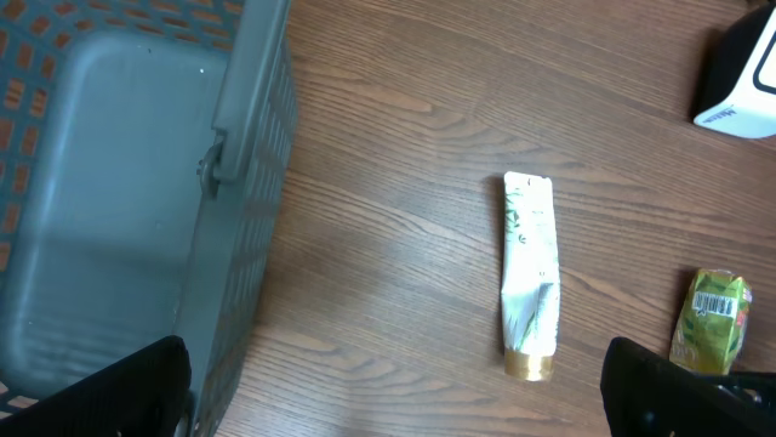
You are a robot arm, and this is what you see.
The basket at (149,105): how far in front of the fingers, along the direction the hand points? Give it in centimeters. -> 34.4 cm or so.
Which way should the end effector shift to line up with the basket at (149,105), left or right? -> Pretty sure it's left.
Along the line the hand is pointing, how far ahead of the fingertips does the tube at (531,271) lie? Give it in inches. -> Roughly 10.5 in ahead of the tips.
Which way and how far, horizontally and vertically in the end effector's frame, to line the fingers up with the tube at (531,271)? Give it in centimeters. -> It's 14.5 cm to the right and 15.2 cm down.
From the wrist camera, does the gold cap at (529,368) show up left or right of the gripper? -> Right, no doubt.
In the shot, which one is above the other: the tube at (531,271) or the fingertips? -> The tube at (531,271) appears above the fingertips in the shot.
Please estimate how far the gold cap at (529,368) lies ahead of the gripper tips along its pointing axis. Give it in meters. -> 0.216 m more.
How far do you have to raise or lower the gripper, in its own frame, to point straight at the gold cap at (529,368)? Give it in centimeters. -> You'd move 23.3 cm down.
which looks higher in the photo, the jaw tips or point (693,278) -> In the photo, point (693,278) appears higher than the jaw tips.
